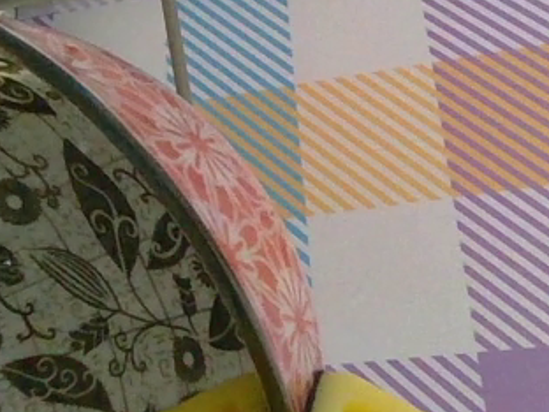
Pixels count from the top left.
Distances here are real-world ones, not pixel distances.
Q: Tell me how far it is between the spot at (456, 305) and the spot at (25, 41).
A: 33.9 centimetres
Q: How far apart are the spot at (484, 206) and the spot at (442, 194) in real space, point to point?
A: 2.5 centimetres
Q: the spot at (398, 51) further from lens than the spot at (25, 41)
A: yes
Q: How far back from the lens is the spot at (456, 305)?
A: 38.6 centimetres
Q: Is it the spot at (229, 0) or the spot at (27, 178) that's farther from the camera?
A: the spot at (229, 0)
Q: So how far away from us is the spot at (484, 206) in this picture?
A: 39.5 centimetres
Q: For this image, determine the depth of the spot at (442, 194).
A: 40.2 centimetres
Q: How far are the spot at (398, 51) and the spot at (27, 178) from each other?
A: 33.1 centimetres
